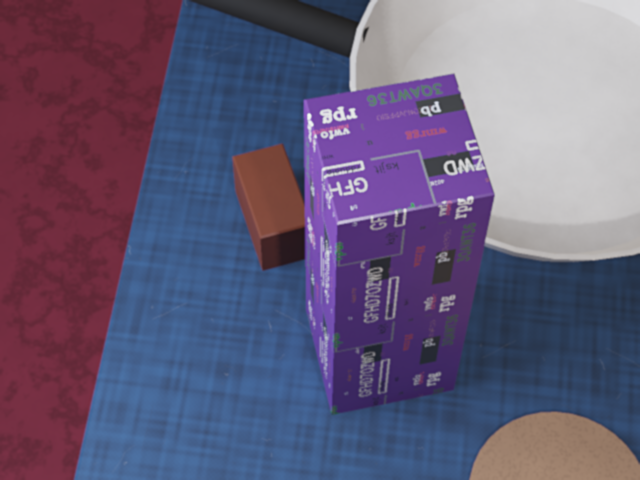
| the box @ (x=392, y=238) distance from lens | 23.2 inches |
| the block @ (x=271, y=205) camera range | 30.0 inches |
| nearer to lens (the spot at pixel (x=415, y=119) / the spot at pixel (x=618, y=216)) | the spot at pixel (x=415, y=119) |
